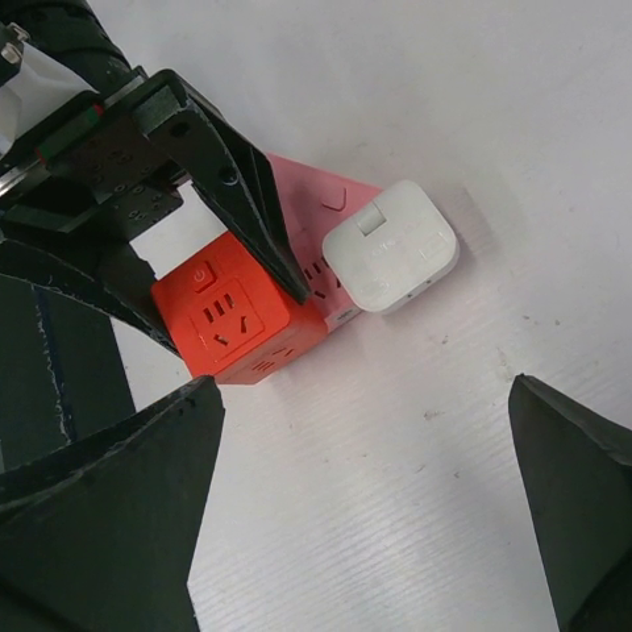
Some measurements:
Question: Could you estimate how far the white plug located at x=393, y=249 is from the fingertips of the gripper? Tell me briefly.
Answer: It's 169 millimetres.

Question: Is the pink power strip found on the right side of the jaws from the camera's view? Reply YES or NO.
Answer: NO

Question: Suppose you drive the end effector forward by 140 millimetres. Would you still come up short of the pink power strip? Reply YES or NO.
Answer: YES

